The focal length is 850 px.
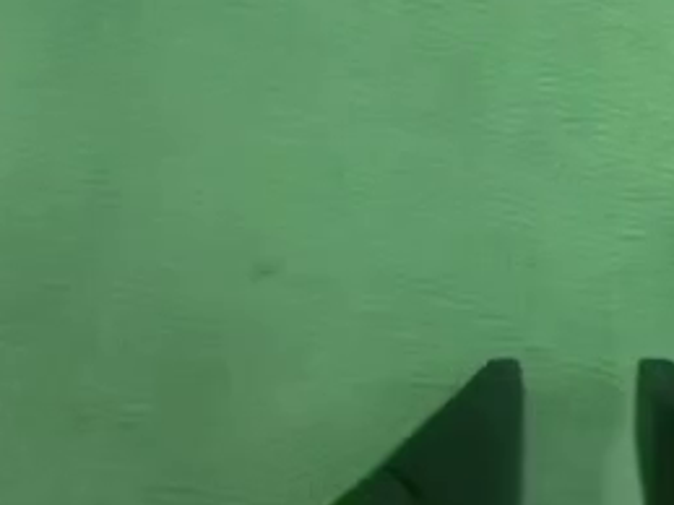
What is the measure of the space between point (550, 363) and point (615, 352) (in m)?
0.011

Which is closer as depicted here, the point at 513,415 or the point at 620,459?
the point at 513,415

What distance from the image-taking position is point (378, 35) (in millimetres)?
134

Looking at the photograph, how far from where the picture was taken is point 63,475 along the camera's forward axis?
0.418 ft

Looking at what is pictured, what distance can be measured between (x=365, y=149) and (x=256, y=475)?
52mm

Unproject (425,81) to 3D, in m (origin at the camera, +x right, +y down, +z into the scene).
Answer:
(0.014, -0.027, 0.134)

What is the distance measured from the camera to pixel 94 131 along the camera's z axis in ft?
0.426

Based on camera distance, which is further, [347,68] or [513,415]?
[347,68]

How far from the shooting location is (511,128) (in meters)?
0.135

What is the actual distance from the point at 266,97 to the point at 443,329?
4.5cm

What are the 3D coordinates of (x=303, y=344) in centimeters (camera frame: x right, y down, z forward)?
(-0.5, 1.4, 13.1)

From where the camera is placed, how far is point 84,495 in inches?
5.02

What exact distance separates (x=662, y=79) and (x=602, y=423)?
0.193ft

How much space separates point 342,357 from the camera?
132 millimetres

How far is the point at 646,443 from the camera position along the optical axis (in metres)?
0.095

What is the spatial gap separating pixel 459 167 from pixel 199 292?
1.74 inches

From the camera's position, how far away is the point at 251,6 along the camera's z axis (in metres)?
0.132

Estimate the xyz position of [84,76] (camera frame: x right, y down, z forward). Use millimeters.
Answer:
(-36, -25, 130)

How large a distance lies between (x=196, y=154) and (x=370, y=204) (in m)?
0.027

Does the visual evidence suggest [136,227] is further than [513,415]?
Yes

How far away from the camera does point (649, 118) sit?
0.136m
